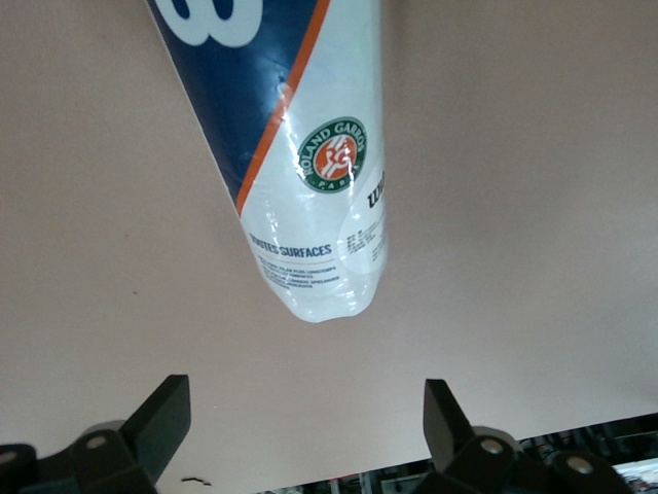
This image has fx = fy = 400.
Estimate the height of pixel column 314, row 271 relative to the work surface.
Relative to the work surface, the height of pixel column 314, row 271 is 7.3 cm.
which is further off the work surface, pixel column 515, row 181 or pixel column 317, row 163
Of pixel column 515, row 181 and pixel column 317, row 163, pixel column 317, row 163 is higher.
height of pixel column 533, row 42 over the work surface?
Pixel column 533, row 42 is 0.0 cm above the work surface.
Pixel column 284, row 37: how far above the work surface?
Measured up from the work surface, pixel column 284, row 37 is at 7.3 cm.
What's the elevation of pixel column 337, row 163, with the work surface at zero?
Relative to the work surface, the height of pixel column 337, row 163 is 7.1 cm.
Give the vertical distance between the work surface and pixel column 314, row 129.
Measured up from the work surface, pixel column 314, row 129 is at 7.2 cm.
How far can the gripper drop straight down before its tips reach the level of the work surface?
To bring its tips level with the work surface, the hand must descend 12.6 cm.
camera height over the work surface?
The camera is 18.6 cm above the work surface.
